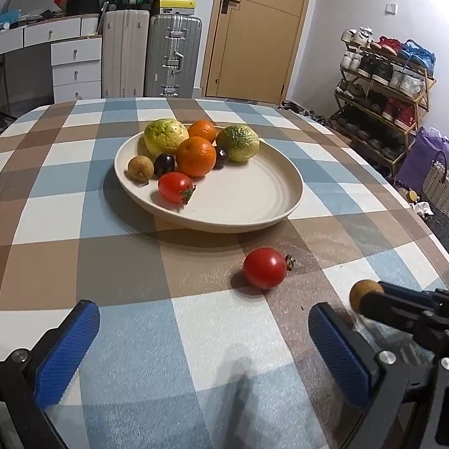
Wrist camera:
farther item, the round table seen at (6, 235) vs the cream plate seen at (251, 203)	The cream plate.
depth at the loose red tomato seen at (264, 268)	16.6 cm.
the shoe rack seen at (387, 90) depth (from camera)	114.4 cm.
estimated 3D distance, the round table seen at (6, 235) to the shoe rack seen at (387, 90)	192.8 cm.
the loose red tomato seen at (264, 268) width across	3.1 cm.
